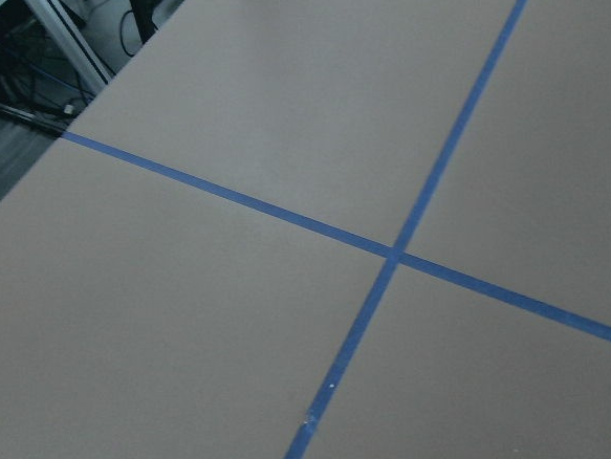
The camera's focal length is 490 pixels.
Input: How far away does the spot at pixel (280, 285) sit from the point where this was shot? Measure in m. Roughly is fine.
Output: 0.38
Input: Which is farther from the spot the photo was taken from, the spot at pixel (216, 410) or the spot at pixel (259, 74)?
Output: spot at pixel (259, 74)
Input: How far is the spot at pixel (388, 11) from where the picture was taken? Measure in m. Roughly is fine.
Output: 0.53
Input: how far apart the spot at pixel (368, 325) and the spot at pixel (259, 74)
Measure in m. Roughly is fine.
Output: 0.31
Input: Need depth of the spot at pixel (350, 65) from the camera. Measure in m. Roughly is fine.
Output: 0.50
